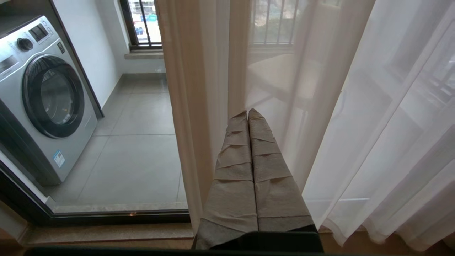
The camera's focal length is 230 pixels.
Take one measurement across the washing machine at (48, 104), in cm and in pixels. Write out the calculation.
Physical span ≈ 96.8 cm
Opposite edges: (47, 19), (49, 184)
Span in the image = √((49 − 47)² + (184 − 19)²) = 165 px
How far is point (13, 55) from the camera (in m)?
1.06
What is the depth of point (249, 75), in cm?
52.8
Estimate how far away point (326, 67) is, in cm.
56.9
